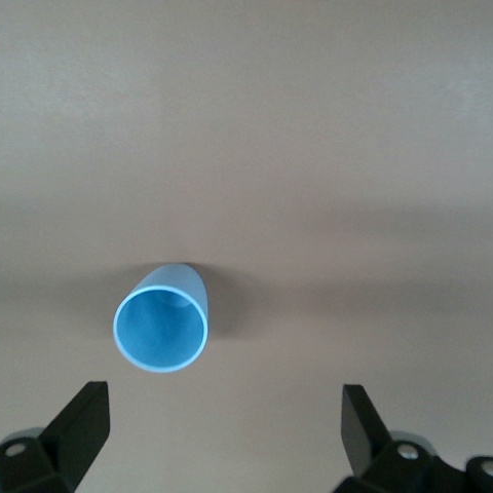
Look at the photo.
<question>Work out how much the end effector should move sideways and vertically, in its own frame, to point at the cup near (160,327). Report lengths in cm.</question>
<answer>Left 8.3 centimetres, then down 4.7 centimetres</answer>
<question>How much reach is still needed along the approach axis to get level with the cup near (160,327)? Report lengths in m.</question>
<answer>0.235 metres</answer>
